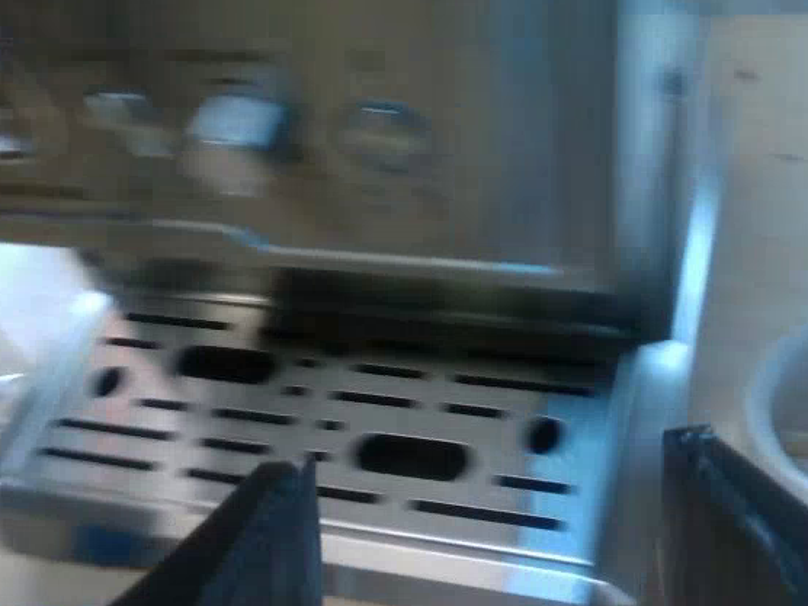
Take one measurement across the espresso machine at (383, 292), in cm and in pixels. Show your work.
True span ≈ 32.7 cm
Edges: (85, 292), (702, 292)
Apparent span = 702 - 85 = 617 px
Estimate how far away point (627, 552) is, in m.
0.350
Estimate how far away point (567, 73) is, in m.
0.168
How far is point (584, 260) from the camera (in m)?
0.205
